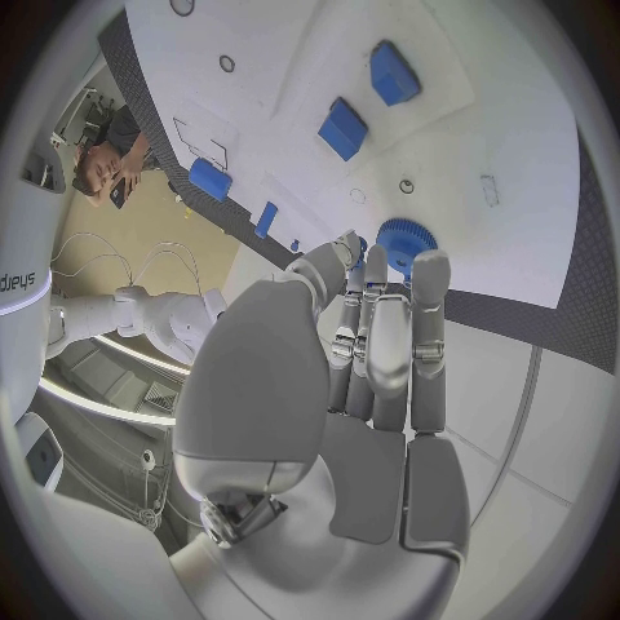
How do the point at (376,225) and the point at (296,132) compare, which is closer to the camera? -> point at (296,132)
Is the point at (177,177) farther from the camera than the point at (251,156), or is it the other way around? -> point at (177,177)
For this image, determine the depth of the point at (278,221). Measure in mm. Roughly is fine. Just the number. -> 244
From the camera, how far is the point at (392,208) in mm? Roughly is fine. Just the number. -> 127
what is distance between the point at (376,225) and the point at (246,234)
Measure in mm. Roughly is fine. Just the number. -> 463
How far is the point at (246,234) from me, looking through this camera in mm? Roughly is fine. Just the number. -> 511
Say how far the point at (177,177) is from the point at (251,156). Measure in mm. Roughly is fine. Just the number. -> 372
